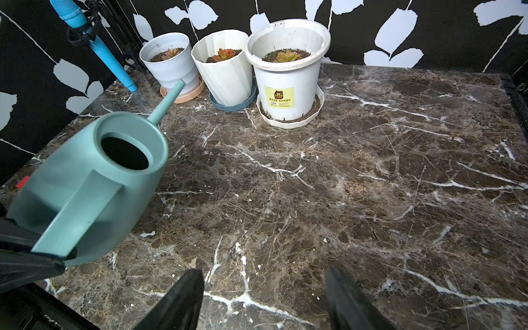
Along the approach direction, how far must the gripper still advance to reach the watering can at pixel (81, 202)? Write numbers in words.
seven centimetres

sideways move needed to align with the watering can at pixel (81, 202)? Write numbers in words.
left: sixteen centimetres

